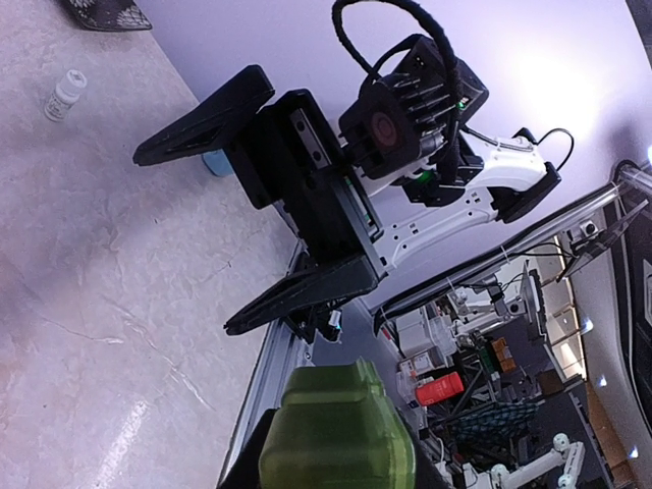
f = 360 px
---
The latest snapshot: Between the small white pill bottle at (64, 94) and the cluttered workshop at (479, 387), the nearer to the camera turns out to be the small white pill bottle.
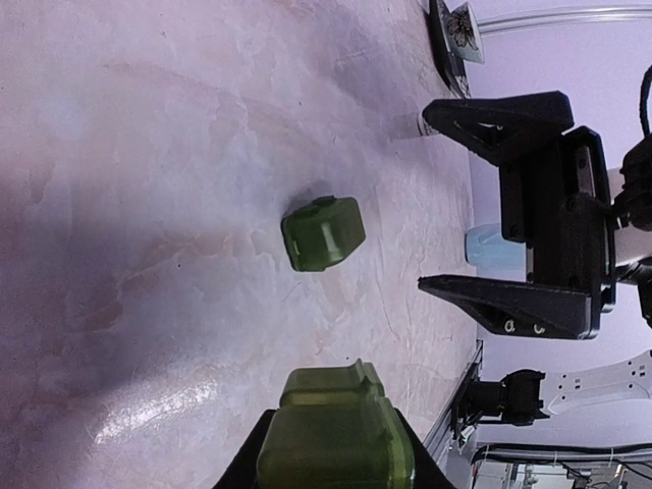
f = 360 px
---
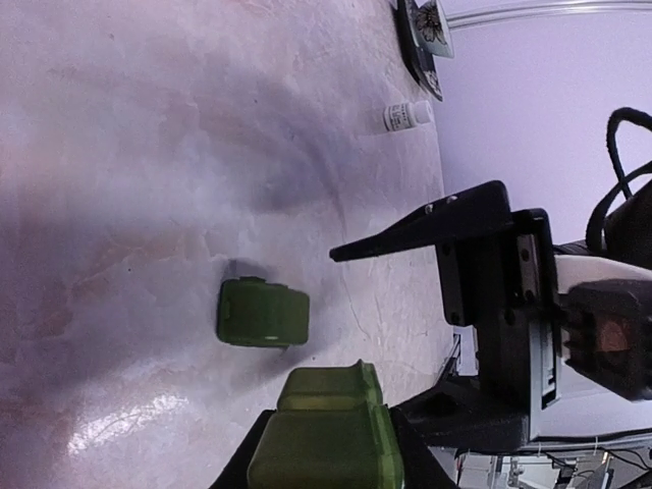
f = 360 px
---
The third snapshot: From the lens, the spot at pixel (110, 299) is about 10.5 cm away.
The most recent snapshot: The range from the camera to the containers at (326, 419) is 7.2 cm.
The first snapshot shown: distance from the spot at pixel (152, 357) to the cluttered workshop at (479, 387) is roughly 396.1 cm
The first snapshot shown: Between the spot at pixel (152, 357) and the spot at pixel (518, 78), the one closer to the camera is the spot at pixel (152, 357).
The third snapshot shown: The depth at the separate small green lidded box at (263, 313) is 15.3 cm.
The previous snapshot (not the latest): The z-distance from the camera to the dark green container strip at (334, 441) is 6.5 cm.
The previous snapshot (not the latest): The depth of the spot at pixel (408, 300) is 31.7 cm.
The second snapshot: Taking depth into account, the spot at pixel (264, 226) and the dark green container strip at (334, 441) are 11.1 cm apart.
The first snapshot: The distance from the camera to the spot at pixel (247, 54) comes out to 62.4 cm.
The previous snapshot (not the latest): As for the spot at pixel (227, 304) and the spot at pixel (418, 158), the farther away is the spot at pixel (418, 158).
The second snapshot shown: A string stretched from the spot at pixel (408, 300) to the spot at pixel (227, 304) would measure 21.2 cm.
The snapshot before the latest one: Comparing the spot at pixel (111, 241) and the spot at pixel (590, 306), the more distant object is the spot at pixel (590, 306).
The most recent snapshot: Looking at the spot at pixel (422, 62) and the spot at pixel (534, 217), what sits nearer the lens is the spot at pixel (534, 217).
